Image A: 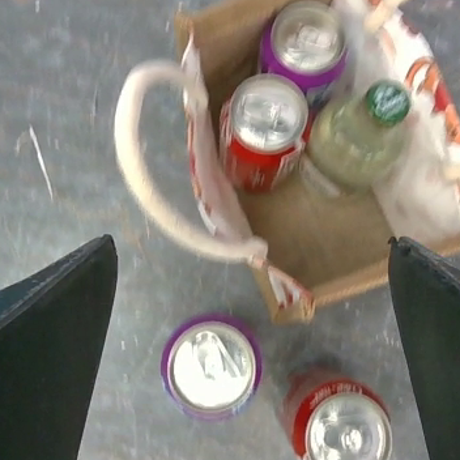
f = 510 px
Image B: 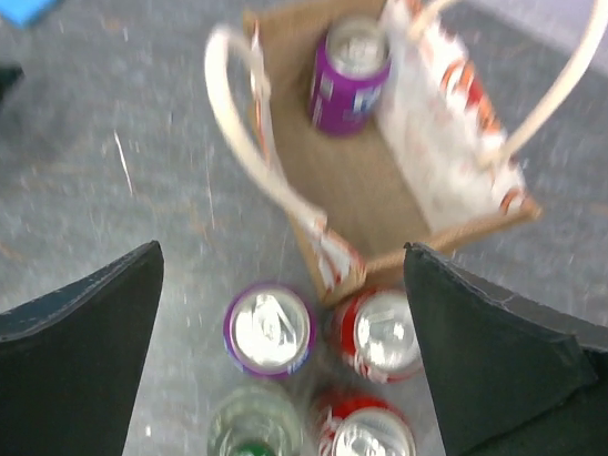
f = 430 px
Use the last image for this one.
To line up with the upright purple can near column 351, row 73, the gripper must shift right.
